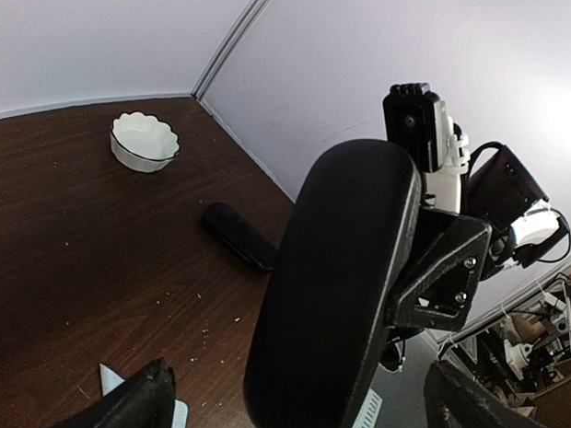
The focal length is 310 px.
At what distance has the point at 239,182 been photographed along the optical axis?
683 mm

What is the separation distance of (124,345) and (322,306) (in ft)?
1.021

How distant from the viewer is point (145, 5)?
0.479 m

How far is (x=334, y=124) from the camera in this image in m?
0.728

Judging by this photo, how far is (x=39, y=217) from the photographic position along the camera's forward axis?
339mm

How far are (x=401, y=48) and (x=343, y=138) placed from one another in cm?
26.1

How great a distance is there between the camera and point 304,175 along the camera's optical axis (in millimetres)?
809

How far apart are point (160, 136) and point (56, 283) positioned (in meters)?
0.357

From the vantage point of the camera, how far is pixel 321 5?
641 mm

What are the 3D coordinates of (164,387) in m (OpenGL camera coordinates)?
(-0.041, -0.058, -0.088)

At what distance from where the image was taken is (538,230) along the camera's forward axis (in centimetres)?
32.7

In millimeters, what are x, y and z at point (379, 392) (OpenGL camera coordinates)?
(179, -343, -510)

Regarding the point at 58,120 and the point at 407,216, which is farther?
the point at 58,120

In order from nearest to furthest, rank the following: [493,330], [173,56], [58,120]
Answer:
1. [58,120]
2. [173,56]
3. [493,330]

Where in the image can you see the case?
(335, 286)

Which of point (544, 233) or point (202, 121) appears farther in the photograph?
point (202, 121)

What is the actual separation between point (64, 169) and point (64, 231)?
0.120 meters

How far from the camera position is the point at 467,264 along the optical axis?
0.147m
